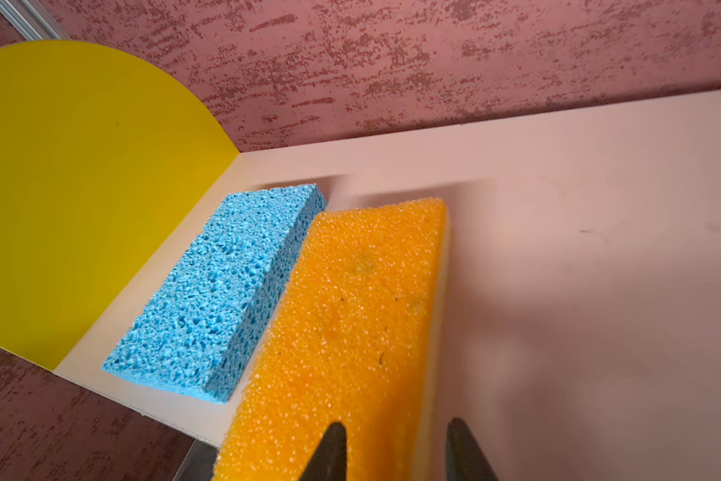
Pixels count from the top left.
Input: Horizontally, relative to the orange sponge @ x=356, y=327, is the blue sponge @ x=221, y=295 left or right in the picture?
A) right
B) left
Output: B
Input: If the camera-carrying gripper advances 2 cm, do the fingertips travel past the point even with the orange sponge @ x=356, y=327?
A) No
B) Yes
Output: A
